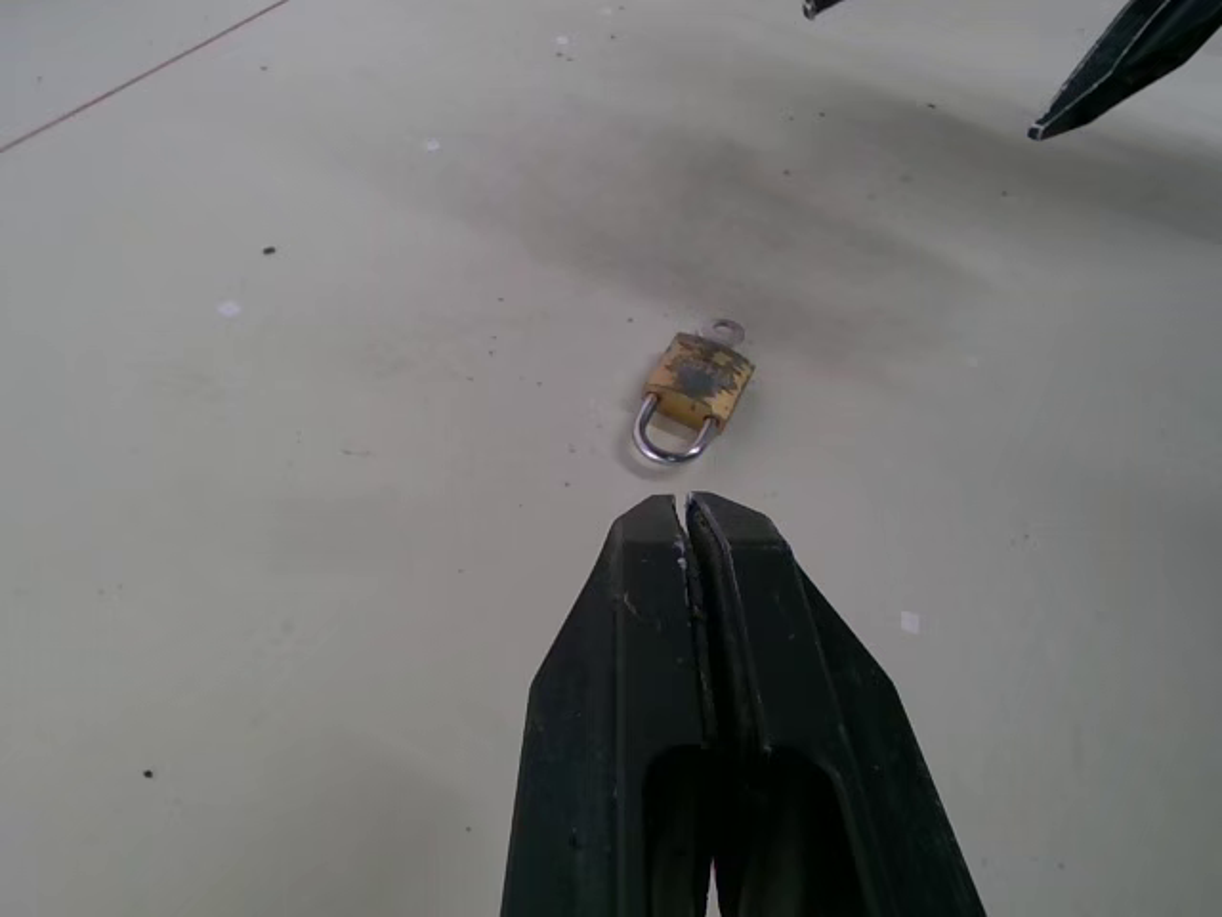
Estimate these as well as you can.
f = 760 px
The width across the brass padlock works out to 22mm.
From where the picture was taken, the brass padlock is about 194mm away.
